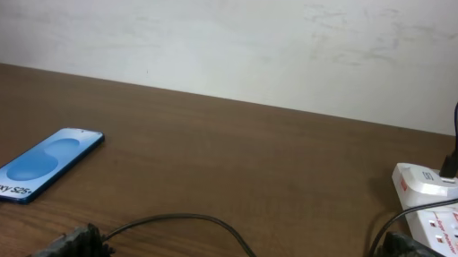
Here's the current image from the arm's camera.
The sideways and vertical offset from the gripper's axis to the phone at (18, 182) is 271 mm left and 122 mm down.
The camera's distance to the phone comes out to 345 mm.
